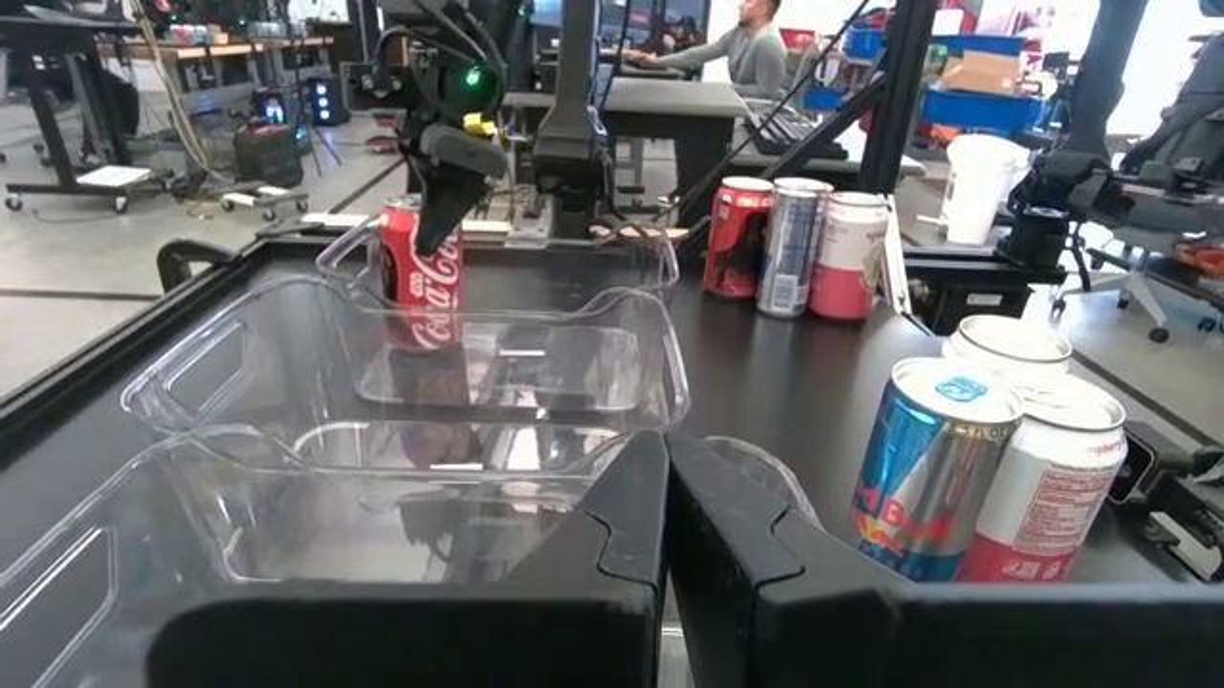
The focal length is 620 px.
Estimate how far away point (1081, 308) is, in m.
3.133
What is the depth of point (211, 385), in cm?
33.3
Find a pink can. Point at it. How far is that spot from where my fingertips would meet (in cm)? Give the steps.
Where the fingertips would meet: pixel (674, 459), depth ≈ 11.0 cm
Pink can: pixel (848, 276), depth ≈ 62.0 cm
Forward = object depth - fingertip depth = 62.0 - 11.0 = 51.0 cm
Right of the fingertips ≈ 22.2 cm
Down from the fingertips ≈ -9.4 cm
Distance = √(forward² + right² + down²) = √(51.0² + 22.2² + (-9.4)²) = 56.4 cm
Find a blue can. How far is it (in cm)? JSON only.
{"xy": [949, 413], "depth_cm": 23.6}
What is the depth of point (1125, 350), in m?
2.712
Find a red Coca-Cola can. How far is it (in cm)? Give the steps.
Position in the image: (746, 193)
Edges: (726, 297), (748, 178)
Apparent size = √((748 - 726)² + (297 - 178)²) = 121 px
True size ≈ 12.6 cm
Depth = focal length × true size / apparent size = 620 × 12.6 / 121 = 64.6 cm
